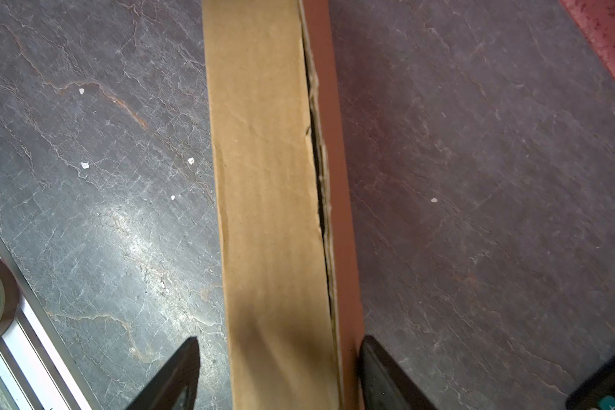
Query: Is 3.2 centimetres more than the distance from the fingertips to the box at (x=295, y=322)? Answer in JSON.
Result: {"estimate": true}
